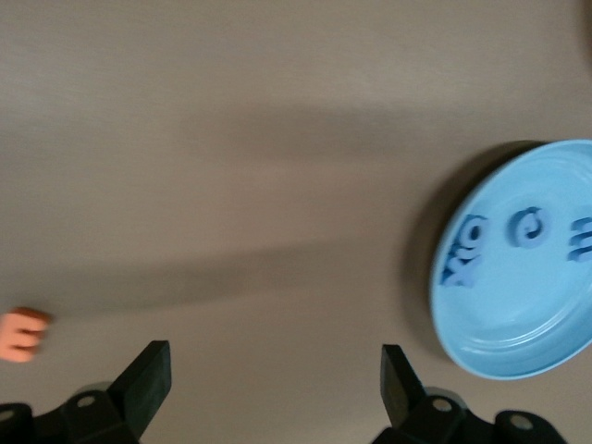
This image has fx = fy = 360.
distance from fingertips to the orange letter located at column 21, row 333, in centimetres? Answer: 16.3
